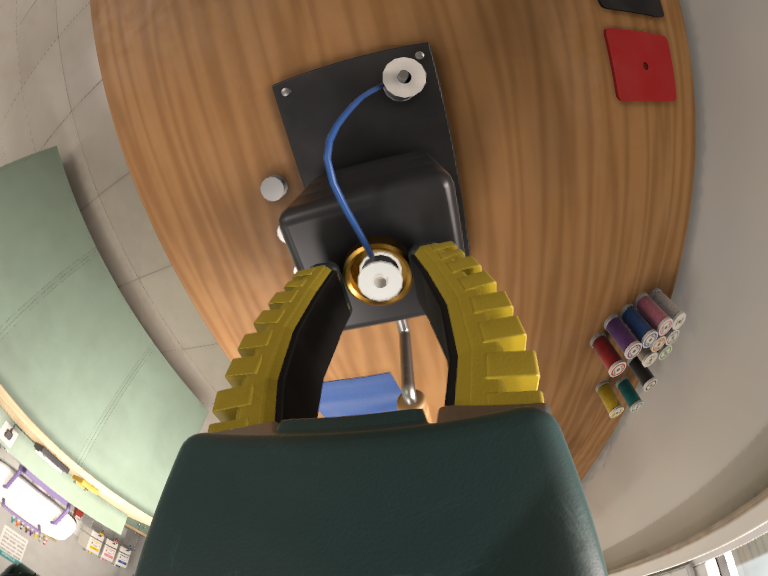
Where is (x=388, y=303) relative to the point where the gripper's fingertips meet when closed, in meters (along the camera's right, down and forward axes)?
(0.005, 0.009, 0.014)

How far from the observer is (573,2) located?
0.143 metres

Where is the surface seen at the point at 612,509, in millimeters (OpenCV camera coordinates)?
(549, 532, 462)

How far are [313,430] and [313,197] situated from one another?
12.1 cm

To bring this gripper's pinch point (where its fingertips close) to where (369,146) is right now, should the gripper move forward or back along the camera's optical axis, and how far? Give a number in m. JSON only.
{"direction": "forward", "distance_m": 0.072}

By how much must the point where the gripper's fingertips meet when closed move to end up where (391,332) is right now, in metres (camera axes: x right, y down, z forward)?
(0.010, 0.048, 0.180)

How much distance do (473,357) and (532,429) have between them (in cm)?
3.1

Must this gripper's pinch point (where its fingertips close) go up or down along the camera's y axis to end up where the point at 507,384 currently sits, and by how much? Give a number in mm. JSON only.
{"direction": "down", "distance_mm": 23}

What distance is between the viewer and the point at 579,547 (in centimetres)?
2.4

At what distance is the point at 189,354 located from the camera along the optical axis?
141.9cm

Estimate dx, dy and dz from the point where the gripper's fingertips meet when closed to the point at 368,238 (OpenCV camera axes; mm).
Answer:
(-5, -22, 5)

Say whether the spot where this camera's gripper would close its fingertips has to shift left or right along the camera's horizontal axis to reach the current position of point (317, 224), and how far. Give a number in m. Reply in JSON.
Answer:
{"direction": "left", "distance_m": 0.029}

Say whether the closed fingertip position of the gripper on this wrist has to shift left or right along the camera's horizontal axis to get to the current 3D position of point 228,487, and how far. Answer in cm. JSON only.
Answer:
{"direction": "left", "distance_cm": 2.5}

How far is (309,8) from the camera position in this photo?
161 mm

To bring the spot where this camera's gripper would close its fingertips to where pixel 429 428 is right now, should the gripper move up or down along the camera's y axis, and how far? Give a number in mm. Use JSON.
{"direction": "down", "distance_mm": 25}

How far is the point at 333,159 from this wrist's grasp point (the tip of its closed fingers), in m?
0.128

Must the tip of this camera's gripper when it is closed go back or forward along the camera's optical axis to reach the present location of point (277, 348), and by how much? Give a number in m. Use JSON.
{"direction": "back", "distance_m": 0.048}

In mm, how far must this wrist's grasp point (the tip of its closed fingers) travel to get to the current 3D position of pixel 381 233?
25

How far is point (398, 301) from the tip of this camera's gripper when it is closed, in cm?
2.9

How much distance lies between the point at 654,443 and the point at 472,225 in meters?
0.530
